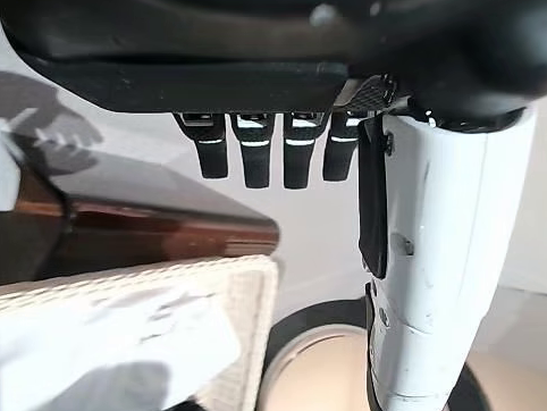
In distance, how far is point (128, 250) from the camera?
34.0 centimetres

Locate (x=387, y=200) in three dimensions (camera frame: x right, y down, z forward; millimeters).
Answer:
(23, -1, 74)

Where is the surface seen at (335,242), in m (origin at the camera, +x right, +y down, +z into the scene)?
(0.185, 0.111, 1.112)

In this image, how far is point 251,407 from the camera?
440mm

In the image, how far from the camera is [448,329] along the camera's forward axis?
0.252ft

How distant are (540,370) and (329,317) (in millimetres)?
594

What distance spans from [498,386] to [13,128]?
102.9cm

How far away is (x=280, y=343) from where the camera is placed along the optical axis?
599 mm

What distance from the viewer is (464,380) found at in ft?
1.577

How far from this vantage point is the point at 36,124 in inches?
21.95

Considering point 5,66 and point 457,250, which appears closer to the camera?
point 457,250

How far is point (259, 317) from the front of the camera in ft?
1.357

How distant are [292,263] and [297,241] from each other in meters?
0.064

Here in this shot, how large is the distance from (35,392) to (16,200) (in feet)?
1.288

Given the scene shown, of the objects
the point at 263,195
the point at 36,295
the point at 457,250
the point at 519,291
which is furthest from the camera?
the point at 519,291

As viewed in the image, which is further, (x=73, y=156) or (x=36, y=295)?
(x=73, y=156)

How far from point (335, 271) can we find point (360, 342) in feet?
1.992

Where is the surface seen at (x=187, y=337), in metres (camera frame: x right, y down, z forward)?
(-0.084, 0.128, 0.355)

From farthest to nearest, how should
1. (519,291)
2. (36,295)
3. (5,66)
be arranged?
1. (519,291)
2. (5,66)
3. (36,295)

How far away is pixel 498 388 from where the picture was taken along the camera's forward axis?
0.774m

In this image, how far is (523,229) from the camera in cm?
144.2

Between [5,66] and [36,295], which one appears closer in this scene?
[36,295]

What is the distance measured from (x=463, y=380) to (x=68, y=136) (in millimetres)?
678
